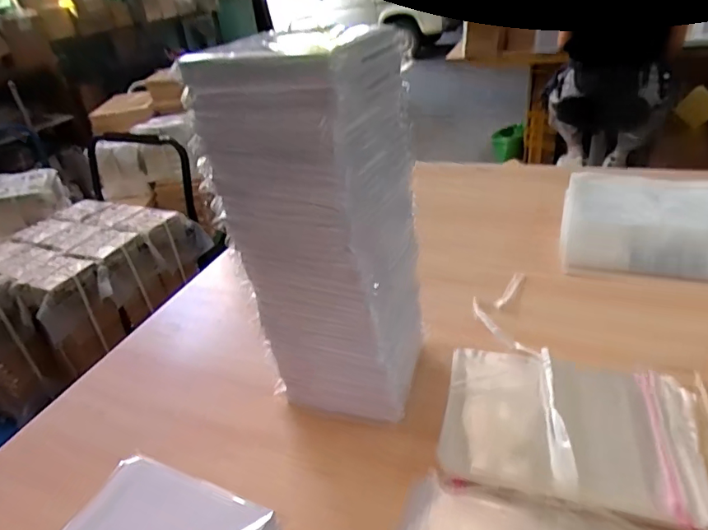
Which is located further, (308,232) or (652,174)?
(652,174)

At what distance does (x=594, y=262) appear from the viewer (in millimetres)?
819

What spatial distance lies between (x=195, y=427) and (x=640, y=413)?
0.614 metres

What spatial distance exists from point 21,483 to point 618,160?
2.434 metres

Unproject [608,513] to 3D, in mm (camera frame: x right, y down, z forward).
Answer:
(244, 238, 467)

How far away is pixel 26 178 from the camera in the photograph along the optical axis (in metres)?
1.998

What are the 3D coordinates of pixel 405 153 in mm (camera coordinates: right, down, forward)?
(56, -121, 528)

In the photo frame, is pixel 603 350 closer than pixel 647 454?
No

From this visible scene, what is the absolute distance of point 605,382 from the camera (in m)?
0.598

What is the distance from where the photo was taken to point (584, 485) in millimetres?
486

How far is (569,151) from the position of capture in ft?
8.005

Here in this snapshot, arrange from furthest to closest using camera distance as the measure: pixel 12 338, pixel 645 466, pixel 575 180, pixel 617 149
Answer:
pixel 617 149
pixel 12 338
pixel 575 180
pixel 645 466

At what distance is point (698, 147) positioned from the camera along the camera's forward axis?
7.265 ft

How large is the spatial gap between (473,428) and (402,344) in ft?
0.418

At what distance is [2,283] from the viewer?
133.4cm

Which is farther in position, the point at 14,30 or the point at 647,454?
the point at 14,30

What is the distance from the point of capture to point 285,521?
549 millimetres

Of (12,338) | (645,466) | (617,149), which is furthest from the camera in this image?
(617,149)

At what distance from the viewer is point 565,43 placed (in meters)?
1.927

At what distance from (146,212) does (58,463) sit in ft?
3.494

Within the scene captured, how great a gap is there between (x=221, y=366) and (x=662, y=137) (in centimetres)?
225.2

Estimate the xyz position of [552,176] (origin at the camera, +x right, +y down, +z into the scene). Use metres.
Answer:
(0.430, -0.191, 1.052)

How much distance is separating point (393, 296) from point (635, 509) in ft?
1.015
